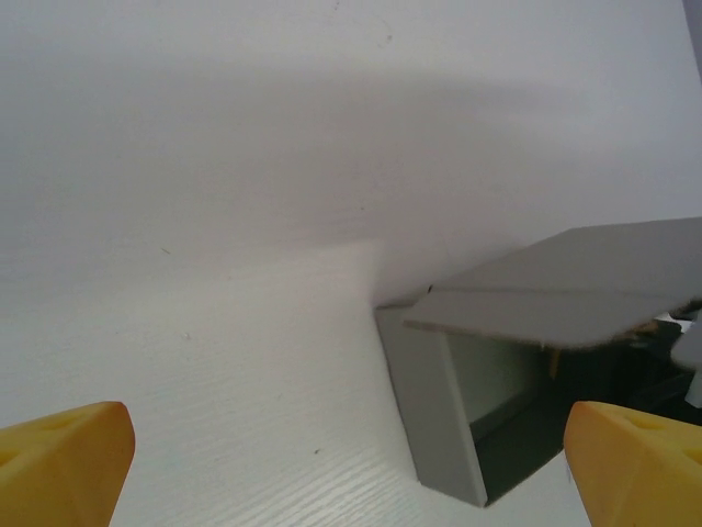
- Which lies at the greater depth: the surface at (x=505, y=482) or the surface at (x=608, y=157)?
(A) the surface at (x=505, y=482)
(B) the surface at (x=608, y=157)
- B
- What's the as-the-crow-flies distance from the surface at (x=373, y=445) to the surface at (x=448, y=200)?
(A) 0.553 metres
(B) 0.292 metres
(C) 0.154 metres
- C
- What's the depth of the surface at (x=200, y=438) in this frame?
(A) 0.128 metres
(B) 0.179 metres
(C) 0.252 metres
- B
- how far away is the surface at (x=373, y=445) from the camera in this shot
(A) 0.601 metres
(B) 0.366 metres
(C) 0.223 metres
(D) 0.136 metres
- C
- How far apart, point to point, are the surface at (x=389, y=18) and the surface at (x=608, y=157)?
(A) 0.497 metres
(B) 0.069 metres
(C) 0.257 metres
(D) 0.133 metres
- C
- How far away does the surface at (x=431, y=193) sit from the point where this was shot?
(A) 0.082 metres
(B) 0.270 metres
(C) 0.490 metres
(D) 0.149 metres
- B
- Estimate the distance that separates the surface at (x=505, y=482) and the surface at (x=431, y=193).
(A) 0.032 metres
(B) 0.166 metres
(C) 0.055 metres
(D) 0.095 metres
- B
